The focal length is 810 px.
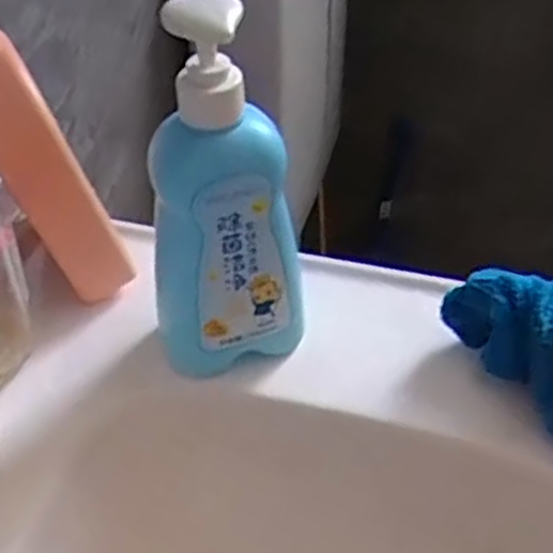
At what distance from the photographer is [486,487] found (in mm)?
430

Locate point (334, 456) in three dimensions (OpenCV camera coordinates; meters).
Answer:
(0.032, 0.099, 0.450)

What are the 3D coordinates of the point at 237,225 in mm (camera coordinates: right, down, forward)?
(-19, -25, 398)

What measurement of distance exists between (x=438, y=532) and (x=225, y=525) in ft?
0.384

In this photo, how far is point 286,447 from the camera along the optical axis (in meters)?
0.454

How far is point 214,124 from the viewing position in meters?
0.373

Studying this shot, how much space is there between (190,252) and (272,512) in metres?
0.159

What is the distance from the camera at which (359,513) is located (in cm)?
45.2

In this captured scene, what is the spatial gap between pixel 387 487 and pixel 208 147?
21.1cm

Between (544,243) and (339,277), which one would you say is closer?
(339,277)

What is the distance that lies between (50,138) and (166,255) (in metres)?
0.086

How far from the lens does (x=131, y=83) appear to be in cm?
65.5

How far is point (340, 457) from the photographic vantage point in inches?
17.70

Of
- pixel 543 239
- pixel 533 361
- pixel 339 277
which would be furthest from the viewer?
pixel 543 239

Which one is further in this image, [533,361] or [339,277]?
[339,277]

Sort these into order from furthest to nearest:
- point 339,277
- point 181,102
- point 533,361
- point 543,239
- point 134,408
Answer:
point 543,239 → point 339,277 → point 134,408 → point 533,361 → point 181,102

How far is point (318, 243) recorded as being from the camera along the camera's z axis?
1.557m

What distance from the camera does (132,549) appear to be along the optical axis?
456mm

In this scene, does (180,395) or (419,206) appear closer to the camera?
(180,395)

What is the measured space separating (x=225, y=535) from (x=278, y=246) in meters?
0.171

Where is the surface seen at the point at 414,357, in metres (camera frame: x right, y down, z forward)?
(0.081, 0.048, 0.481)

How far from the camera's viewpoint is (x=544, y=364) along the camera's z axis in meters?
0.409

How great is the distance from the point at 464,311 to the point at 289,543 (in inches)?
6.43
